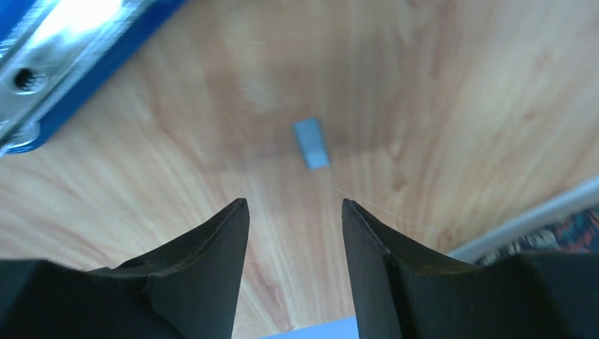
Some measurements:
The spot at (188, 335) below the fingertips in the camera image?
Yes.
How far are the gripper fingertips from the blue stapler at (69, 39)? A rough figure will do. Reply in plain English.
Straight-line range from the fingertips to the blue stapler at (69, 39): 10 cm.
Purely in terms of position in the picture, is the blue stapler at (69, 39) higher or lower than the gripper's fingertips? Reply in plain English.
In the picture, the blue stapler at (69, 39) appears higher than the gripper's fingertips.
